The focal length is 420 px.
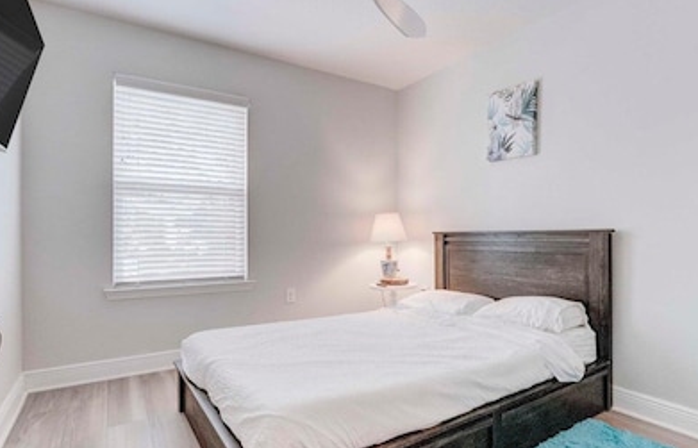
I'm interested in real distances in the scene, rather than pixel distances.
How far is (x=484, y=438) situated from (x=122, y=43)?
355 cm

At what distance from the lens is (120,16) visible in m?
3.34

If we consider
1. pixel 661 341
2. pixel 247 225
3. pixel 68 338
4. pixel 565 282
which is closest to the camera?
pixel 661 341

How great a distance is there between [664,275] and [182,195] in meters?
3.41

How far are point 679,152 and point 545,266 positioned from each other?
1.04 m

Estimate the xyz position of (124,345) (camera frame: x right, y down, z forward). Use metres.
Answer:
(-1.63, 0.92, 3.35)

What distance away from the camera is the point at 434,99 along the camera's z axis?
3998 millimetres

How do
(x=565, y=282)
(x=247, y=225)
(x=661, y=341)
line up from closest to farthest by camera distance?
1. (x=661, y=341)
2. (x=565, y=282)
3. (x=247, y=225)

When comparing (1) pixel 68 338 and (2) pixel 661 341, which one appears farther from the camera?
(1) pixel 68 338

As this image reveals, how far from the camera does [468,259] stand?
339 centimetres

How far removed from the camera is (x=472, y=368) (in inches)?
71.3

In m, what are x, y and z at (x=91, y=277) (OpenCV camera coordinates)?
(-1.79, 0.40, 3.28)

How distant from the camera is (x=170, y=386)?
307 cm

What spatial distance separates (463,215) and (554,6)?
1.65 meters

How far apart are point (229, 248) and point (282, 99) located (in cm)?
141

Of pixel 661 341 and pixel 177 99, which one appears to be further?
pixel 177 99

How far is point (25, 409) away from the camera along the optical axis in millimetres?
2753

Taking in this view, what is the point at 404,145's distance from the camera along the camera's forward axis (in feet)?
14.5

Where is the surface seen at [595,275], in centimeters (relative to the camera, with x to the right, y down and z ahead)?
(154, 32, 243)

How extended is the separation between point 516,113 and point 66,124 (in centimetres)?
317

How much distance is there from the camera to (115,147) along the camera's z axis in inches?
133

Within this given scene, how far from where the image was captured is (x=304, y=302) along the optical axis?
400 cm

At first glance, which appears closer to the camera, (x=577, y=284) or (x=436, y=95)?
(x=577, y=284)
